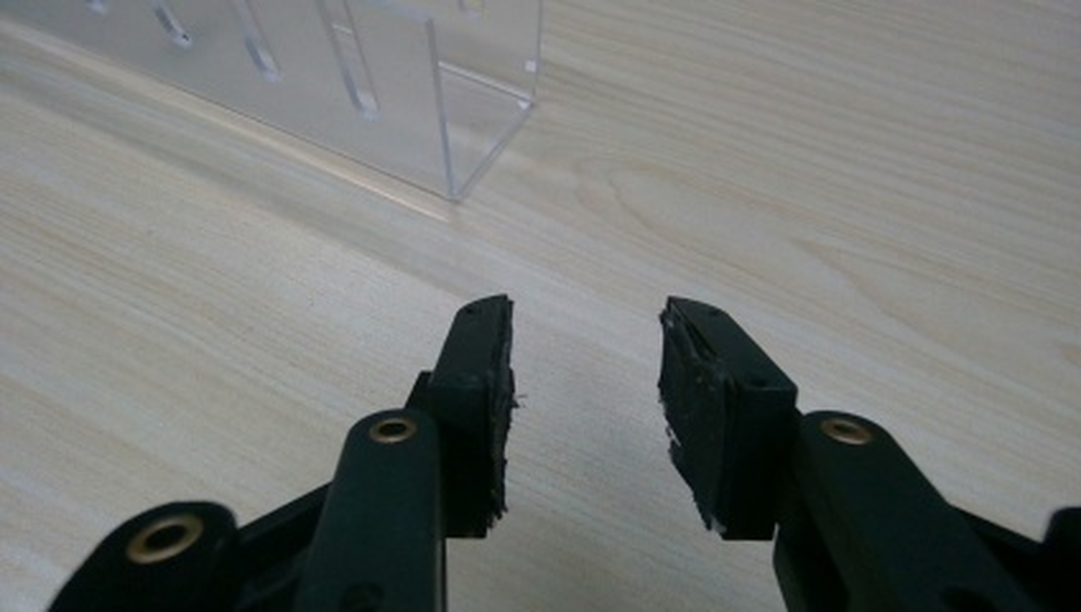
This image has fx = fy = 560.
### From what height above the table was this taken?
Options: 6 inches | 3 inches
6 inches

